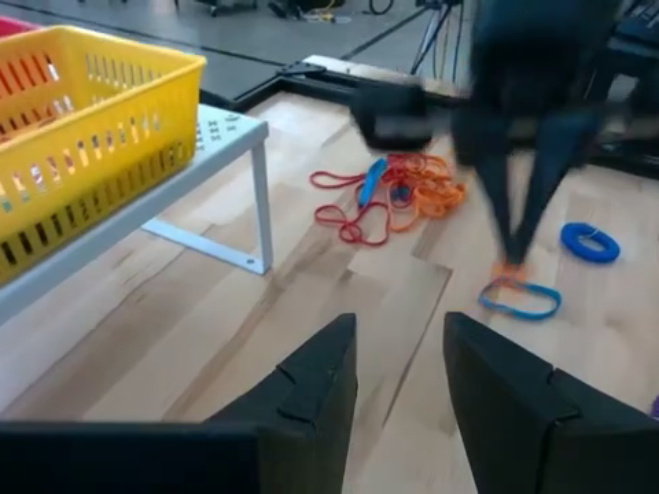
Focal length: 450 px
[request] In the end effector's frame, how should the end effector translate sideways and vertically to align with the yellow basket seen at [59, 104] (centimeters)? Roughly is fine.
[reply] The gripper should go 20 centimeters to the left and 5 centimeters up.
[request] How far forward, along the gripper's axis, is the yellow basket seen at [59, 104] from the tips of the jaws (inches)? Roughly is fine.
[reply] Estimated 7 inches.
